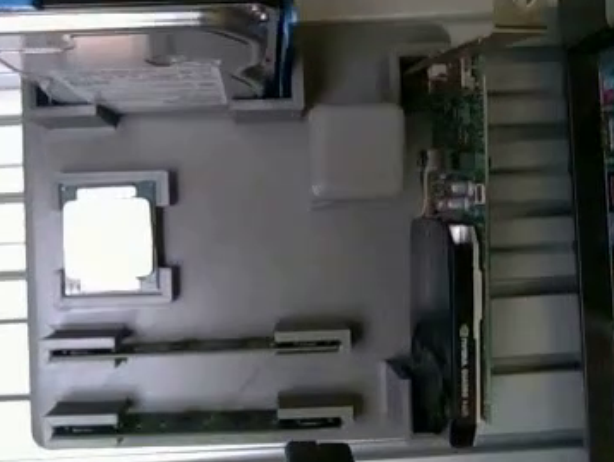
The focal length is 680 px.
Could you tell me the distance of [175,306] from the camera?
13.25 inches

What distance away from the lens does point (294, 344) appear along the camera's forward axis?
0.324 metres

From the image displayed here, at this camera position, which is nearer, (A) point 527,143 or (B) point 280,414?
(B) point 280,414

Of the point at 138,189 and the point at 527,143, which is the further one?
the point at 527,143

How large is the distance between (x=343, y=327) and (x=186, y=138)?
12.3cm

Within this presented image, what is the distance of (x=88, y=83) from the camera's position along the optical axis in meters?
0.257

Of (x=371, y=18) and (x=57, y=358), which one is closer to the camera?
(x=57, y=358)

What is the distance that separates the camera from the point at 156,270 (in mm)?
326

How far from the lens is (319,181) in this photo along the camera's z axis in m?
0.204

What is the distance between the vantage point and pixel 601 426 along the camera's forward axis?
1.126 feet

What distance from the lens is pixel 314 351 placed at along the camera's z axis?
0.319 meters

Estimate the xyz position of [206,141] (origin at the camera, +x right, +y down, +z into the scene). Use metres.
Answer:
(-0.051, -0.045, 0.337)

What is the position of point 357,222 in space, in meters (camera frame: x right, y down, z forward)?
(0.025, -0.005, 0.342)

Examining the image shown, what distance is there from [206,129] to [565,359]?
8.59 inches

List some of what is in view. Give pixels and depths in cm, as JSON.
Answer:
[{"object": "silver processor chip", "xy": [108, 237], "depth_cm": 32.0}, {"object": "green expansion card", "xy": [458, 284], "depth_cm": 27.1}, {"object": "ram", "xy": [198, 346], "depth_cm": 33.6}, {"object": "hard drive", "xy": [119, 45], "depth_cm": 20.8}]

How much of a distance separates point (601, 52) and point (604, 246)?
0.311 ft

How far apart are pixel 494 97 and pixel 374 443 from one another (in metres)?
0.189

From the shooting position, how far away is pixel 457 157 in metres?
0.279
